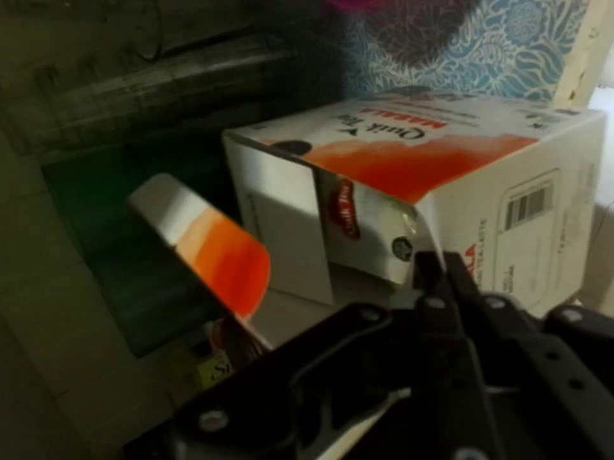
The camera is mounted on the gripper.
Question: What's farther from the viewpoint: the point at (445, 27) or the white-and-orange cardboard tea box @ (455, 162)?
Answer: the point at (445, 27)

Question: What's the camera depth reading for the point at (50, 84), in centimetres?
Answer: 33.4 centimetres

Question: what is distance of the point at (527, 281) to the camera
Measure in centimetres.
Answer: 19.9 centimetres

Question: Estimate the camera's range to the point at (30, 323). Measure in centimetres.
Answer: 47.2 centimetres

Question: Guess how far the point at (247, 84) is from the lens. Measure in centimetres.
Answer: 39.6 centimetres

